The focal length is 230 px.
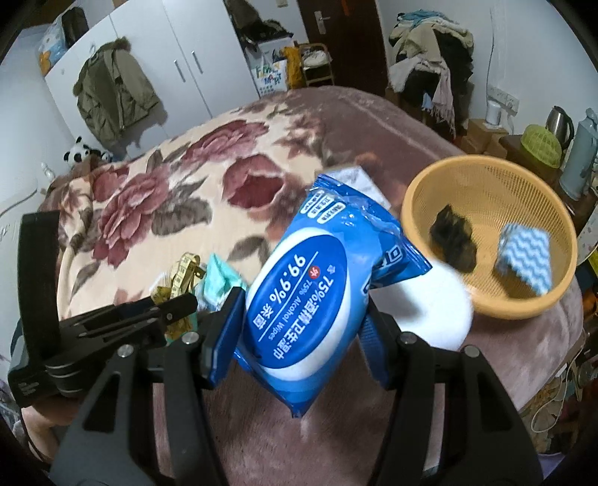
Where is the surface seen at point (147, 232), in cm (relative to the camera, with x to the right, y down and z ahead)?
(-46.6, -1.8, 61.2)

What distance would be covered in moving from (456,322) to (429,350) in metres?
0.102

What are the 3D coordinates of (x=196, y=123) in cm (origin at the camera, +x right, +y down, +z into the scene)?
(-77.0, -88.3, 149.7)

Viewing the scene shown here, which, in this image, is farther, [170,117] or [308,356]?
[170,117]

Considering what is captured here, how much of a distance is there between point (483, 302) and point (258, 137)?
2.547ft

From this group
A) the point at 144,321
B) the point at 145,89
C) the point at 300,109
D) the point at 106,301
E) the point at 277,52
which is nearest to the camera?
the point at 144,321

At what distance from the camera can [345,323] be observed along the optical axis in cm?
9.3

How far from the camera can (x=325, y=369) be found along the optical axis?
9.4 cm

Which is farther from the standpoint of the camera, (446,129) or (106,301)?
(446,129)

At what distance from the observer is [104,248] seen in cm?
66.4

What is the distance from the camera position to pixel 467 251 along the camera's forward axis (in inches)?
10.44

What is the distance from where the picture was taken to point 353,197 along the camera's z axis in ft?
0.373

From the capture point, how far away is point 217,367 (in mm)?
68

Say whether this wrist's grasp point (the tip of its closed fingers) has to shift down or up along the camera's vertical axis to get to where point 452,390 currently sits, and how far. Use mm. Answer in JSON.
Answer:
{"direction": "down", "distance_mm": 18}

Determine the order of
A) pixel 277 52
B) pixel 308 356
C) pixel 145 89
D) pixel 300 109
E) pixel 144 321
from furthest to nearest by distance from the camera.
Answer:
pixel 277 52, pixel 145 89, pixel 300 109, pixel 144 321, pixel 308 356

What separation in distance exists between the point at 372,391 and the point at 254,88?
184.2cm

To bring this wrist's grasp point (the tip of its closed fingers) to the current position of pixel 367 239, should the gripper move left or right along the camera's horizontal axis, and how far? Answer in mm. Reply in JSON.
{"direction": "right", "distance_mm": 30}

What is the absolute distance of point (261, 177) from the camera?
0.555m

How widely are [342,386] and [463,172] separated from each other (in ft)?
1.234

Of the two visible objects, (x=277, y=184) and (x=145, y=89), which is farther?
(x=145, y=89)

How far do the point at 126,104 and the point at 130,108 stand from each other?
0.052 meters

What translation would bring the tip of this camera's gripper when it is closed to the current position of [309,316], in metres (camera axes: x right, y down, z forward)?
(0.005, -0.004, -0.036)

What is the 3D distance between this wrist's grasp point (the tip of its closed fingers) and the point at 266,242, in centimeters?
30.2

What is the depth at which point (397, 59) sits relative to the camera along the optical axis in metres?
1.140

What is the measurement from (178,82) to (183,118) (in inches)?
11.92

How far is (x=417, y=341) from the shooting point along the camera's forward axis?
71mm

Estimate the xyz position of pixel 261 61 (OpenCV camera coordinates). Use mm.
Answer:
(-267, -1360, 1366)
